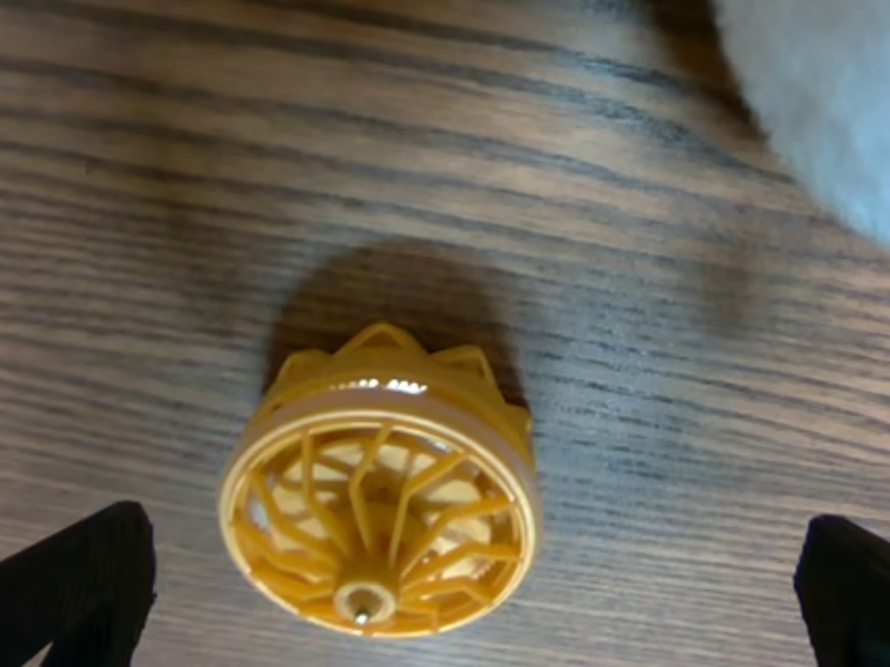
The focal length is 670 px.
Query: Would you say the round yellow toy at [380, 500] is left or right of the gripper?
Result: left
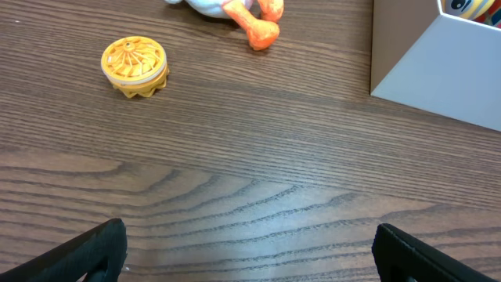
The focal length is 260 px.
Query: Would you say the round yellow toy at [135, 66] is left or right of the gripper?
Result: left
